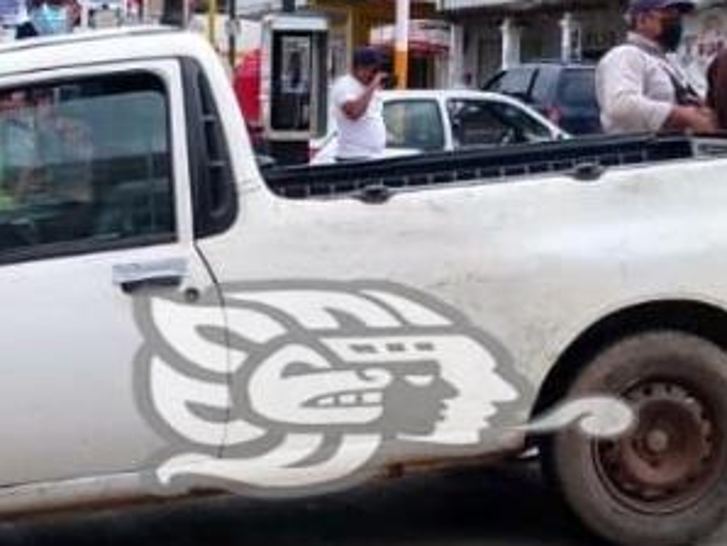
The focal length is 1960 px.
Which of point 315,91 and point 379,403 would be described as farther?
point 315,91

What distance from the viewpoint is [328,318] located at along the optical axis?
6062 mm

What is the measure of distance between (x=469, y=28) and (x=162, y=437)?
151 ft

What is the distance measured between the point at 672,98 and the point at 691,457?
2419mm

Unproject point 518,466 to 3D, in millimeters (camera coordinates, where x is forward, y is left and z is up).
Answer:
(7807, -619, -775)

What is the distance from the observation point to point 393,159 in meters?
7.27

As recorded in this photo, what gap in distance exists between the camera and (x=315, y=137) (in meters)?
18.8

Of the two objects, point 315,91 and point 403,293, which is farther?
point 315,91

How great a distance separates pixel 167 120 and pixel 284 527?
67.5 inches

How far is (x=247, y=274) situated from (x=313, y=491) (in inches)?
28.8

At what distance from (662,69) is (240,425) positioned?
10.3 feet

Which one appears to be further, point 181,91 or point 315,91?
point 315,91

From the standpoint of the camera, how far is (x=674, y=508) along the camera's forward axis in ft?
21.2

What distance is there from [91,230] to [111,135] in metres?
0.30

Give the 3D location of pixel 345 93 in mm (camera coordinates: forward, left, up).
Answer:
(12919, 119, 1169)

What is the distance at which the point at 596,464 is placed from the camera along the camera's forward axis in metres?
6.35

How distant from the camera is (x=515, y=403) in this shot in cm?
626

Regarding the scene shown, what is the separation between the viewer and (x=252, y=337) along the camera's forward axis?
5990 mm

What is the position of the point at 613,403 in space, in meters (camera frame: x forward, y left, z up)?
(6.33, -0.81, -0.42)

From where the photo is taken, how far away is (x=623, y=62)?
8.27m

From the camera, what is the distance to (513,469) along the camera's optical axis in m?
7.82
